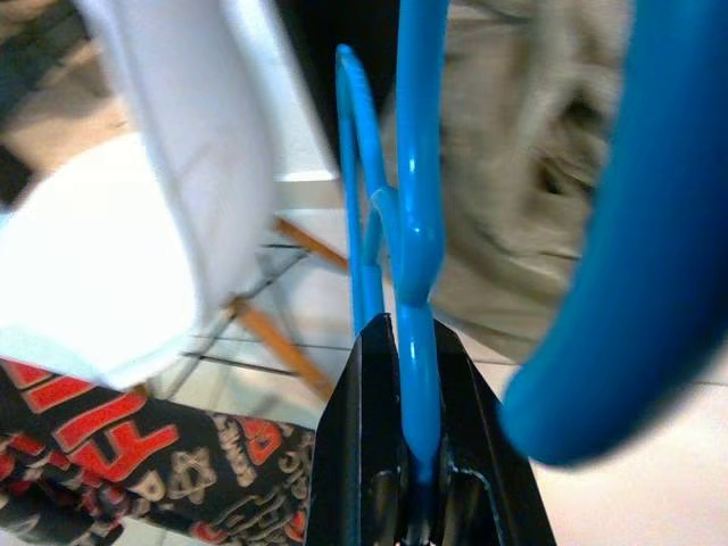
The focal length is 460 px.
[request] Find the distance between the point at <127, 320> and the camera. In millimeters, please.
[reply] ~507 mm.
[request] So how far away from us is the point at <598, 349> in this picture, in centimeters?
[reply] ~5.5 cm.
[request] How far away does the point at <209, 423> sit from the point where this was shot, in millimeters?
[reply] ~463 mm.
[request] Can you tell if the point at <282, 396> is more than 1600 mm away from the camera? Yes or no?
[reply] No.
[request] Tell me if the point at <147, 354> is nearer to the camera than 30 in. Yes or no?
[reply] Yes.
